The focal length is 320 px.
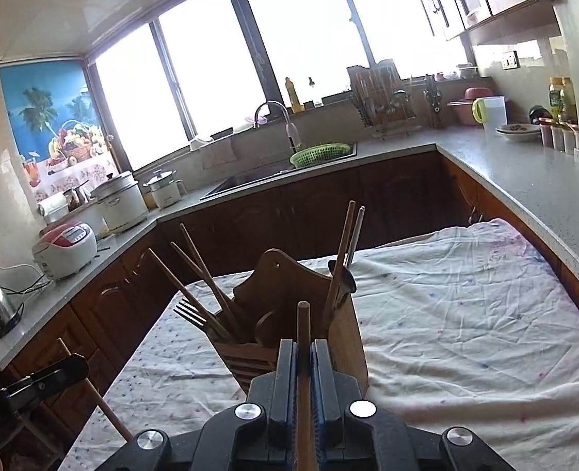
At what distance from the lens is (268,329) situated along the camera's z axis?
0.924ft

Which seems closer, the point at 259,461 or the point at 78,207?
the point at 259,461

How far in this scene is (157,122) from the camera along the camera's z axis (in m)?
2.001

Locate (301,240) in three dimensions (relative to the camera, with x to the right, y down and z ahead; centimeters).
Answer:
(5.1, 2.1, 139.6)

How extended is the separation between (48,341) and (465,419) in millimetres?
1192

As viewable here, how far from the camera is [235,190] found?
4.543 feet

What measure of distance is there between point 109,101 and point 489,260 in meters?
2.507

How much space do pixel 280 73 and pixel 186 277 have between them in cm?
129.3

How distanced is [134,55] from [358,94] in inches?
62.70

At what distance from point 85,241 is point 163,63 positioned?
1.359 meters

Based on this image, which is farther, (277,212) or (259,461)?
(277,212)

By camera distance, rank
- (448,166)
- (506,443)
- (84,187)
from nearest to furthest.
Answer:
(506,443), (448,166), (84,187)

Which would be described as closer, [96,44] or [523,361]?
[523,361]

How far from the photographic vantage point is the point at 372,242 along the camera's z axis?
132.5 centimetres

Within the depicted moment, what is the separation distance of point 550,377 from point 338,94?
1711 millimetres

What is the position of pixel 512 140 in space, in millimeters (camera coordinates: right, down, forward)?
(752, -347, 859)

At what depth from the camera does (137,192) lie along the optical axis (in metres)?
1.557

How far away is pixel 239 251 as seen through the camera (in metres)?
1.484

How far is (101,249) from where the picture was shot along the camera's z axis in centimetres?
135.6

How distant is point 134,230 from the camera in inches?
58.33

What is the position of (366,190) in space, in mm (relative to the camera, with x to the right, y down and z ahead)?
(309, -185, 1251)

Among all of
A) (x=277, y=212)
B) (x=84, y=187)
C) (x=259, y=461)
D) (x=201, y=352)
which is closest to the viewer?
(x=259, y=461)

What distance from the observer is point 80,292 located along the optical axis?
1022 mm
